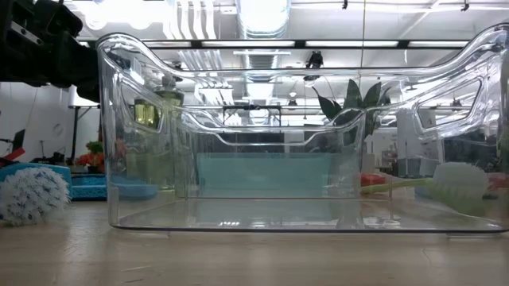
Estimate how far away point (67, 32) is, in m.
0.38
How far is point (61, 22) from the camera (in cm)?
36.3
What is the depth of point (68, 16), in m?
0.37
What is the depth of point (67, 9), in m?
0.36
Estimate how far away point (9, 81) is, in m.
0.36
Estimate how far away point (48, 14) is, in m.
0.35
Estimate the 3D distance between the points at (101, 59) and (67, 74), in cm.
4.4
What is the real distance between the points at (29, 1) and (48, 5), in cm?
7.0
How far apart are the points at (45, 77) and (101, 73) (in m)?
0.07
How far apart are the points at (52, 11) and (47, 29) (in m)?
0.03
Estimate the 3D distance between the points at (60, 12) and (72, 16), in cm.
2.1
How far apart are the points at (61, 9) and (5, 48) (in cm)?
12.3
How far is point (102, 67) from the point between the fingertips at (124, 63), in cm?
2.7
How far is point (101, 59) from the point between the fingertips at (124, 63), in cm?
2.8
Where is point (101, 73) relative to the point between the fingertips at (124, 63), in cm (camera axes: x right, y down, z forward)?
-2.9, 1.5, -0.5
